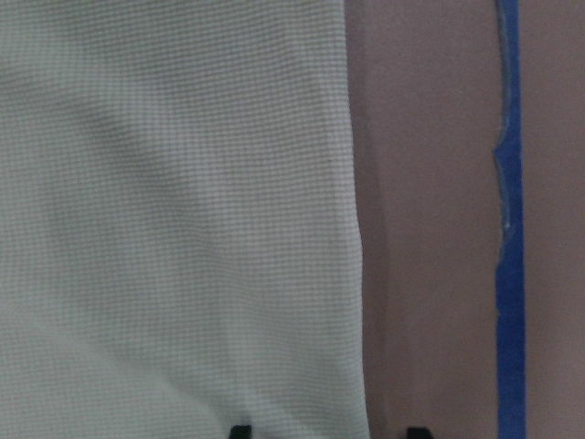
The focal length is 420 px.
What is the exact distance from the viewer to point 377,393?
0.506 feet

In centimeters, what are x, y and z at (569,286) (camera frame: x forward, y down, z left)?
(14.9, 2.4, -9.7)

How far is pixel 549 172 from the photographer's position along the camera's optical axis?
0.146m

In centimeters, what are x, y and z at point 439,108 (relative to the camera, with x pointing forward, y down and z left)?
(14.6, -3.8, -5.0)

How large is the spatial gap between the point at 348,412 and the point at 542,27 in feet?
0.489

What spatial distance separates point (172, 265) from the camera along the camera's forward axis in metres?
0.152

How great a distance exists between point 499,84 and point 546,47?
20 mm

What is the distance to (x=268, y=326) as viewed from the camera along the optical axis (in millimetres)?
151

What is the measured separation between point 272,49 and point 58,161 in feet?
0.284

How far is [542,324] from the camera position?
15.0cm

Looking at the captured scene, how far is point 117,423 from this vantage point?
0.514 feet

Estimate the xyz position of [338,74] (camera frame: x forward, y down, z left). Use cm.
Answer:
(14.2, -4.8, -1.5)

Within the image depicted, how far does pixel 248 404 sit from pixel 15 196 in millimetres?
113

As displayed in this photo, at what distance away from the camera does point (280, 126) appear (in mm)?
146

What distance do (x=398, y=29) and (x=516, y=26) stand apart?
4.0 cm

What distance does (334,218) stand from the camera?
0.144 meters

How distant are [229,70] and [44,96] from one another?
67 mm

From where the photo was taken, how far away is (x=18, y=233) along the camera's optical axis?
0.154 meters
